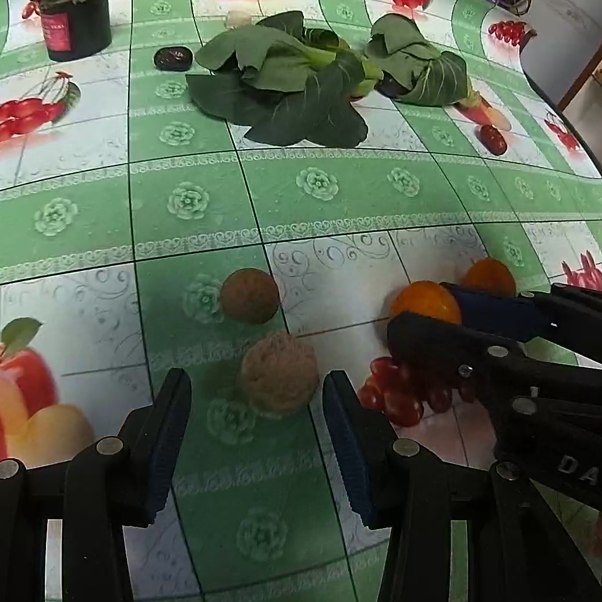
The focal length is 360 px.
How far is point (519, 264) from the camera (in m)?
0.188
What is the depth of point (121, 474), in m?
0.072
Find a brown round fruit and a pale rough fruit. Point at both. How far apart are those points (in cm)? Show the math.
Brown round fruit: at (250, 296), depth: about 13.4 cm
Pale rough fruit: at (279, 379), depth: about 12.0 cm
Offset in the image plane: about 3.0 cm
Depth offset = 13.4 - 12.0 = 1.4 cm
Distance = sqrt(offset in the image plane^2 + depth offset^2) = sqrt(3.0^2 + 1.4^2) = 3.3 cm
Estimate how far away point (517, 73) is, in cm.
35.5
